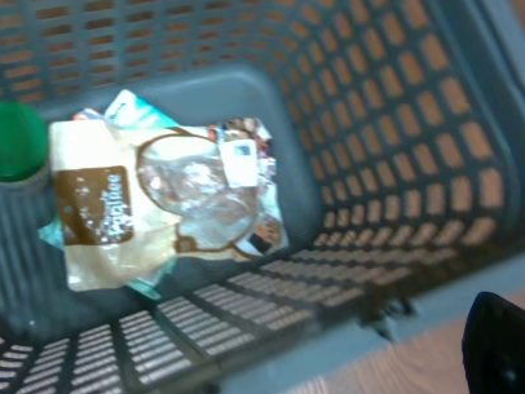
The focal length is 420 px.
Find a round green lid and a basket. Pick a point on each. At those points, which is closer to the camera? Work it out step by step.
Round green lid: pixel (4, 144), depth ≈ 34.1 cm
Basket: pixel (347, 39), depth ≈ 37.7 cm
Depths: 34.1 < 37.7
Answer: round green lid
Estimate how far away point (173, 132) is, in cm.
42.5
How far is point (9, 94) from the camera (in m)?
0.399
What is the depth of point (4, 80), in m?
0.377
